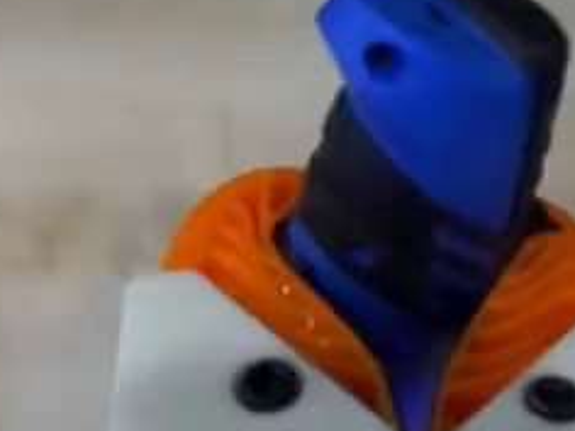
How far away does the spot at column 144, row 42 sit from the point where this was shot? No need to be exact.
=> approx. 53 cm
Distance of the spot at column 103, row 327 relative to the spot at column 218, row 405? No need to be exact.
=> approx. 37 cm
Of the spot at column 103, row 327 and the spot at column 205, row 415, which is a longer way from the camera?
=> the spot at column 103, row 327
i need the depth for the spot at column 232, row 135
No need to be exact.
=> approx. 51 cm
